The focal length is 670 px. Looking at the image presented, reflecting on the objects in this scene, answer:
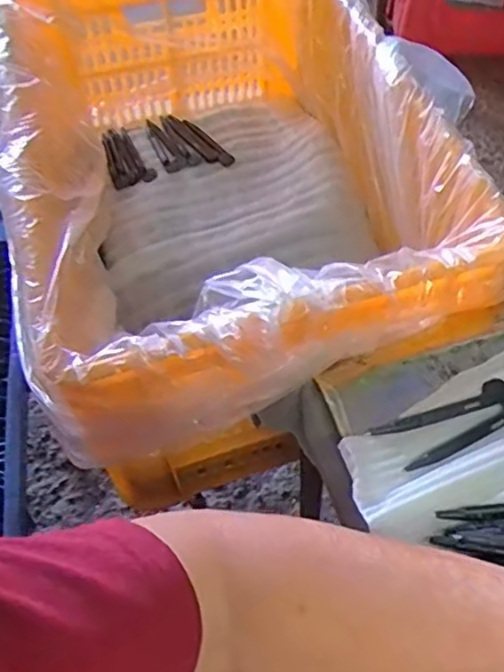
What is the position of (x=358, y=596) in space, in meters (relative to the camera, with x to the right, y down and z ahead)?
(0.044, 0.106, 0.274)

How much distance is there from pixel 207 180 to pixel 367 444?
0.438 metres

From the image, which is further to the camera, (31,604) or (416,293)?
(416,293)

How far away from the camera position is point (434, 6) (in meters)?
1.253

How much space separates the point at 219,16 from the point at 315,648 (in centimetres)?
63.7

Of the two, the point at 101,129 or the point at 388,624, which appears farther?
the point at 101,129

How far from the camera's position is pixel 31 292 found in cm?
44.9

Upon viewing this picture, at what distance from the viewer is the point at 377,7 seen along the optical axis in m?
1.443

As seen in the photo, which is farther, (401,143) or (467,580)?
(401,143)

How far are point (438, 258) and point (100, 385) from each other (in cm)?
24.5

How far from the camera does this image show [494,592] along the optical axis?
0.277 metres

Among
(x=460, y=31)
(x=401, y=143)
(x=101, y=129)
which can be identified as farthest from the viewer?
(x=460, y=31)

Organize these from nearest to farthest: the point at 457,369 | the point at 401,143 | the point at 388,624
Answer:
the point at 388,624
the point at 457,369
the point at 401,143

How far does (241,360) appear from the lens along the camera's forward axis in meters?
0.435

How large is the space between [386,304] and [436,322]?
0.047m

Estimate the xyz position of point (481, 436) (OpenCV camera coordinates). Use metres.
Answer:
(0.144, 0.063, 0.415)

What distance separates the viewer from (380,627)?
10.69 inches

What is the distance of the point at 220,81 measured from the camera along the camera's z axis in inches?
31.50

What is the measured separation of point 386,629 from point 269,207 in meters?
0.498

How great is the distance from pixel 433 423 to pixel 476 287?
0.113 m

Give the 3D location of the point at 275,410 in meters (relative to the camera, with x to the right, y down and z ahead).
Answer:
(0.016, 0.051, 0.459)

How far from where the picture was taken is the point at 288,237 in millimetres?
665

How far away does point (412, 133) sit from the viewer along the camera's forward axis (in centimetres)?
54.9
